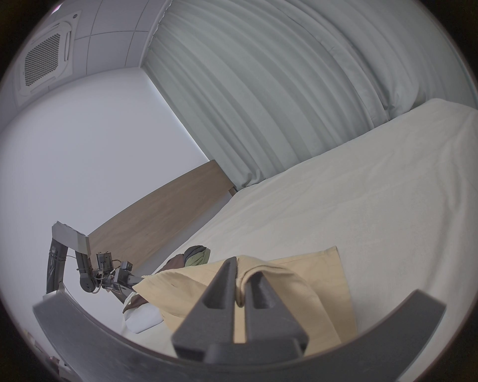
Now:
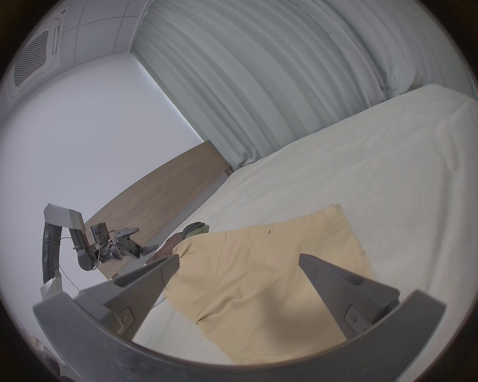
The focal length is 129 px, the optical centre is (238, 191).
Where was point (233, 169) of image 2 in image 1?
[237, 189]
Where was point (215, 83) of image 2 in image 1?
[221, 104]
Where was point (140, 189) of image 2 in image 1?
[144, 206]
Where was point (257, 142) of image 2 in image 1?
[261, 163]
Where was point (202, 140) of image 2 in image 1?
[208, 159]
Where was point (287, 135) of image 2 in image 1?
[290, 157]
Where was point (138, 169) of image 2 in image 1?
[143, 185]
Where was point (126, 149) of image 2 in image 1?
[133, 165]
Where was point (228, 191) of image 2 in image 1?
[231, 213]
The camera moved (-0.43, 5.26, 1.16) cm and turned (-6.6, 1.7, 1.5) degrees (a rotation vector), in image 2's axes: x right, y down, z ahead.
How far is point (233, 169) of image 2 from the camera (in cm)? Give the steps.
Same point in image 1: (237, 189)
Lens distortion: small
Corrected for the turn = (237, 189) rotated by (6.6, -1.7, -1.5) degrees = (233, 174)
Parallax in y = 174 - 169 = 5 px, too small to triangulate
Depth ≈ 140.7 cm
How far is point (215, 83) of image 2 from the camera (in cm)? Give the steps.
Same point in image 1: (221, 104)
Lens distortion: too large to triangulate
Depth ≈ 93.5 cm
